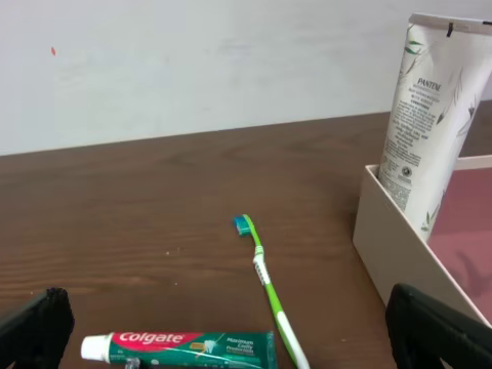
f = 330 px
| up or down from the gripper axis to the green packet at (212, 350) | down |
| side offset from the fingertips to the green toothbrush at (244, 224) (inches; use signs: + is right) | 1.0 |
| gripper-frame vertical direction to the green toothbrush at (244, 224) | down |
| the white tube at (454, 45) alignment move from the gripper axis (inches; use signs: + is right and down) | (5.8, -2.4) |
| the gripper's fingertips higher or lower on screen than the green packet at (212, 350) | higher |
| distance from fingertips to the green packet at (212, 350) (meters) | 0.172 |
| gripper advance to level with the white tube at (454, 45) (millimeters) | 155 |
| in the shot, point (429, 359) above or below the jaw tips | below |
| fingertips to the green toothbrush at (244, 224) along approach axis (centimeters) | 24.7 |
